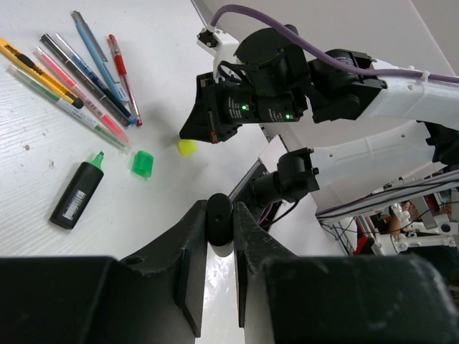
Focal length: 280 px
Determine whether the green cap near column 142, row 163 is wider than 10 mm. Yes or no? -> yes
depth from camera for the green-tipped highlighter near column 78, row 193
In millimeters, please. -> about 298 mm
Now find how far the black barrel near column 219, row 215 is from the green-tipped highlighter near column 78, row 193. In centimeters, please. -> about 23.1 cm
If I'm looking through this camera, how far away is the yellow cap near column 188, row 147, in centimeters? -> about 48.1 cm
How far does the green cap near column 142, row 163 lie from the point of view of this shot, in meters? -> about 0.383 m
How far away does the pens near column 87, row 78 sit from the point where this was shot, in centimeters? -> about 36.0 cm
